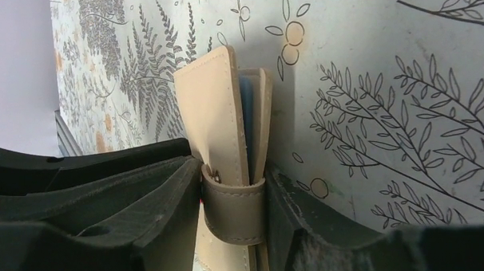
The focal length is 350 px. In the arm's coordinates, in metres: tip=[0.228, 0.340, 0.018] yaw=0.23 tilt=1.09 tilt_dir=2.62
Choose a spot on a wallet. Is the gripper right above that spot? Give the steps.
Wallet: pixel (231, 223)
Going straight down, the gripper lands at: (231, 168)
Gap right in the image ≈ 0.019 m
Gap up in the image ≈ -0.014 m
Image right, in the arm's axes = (cos(yaw), sin(yaw)) = (cos(0.23), sin(0.23)) = (0.974, 0.228)
Image up, in the arm's axes = (-sin(yaw), cos(yaw)) = (-0.228, 0.974)
Move = gap right × image right + gap up × image up = 0.019 × (0.974, 0.228) + (-0.014) × (-0.228, 0.974) = (0.022, -0.009) m
Goal = tip + move = (0.228, 0.340) + (0.022, -0.009) = (0.250, 0.331) m
Length of the move = √(0.022² + (-0.009)²) = 0.024 m
Lined up (within 0.02 m)? 0.024 ≥ 0.02, so no
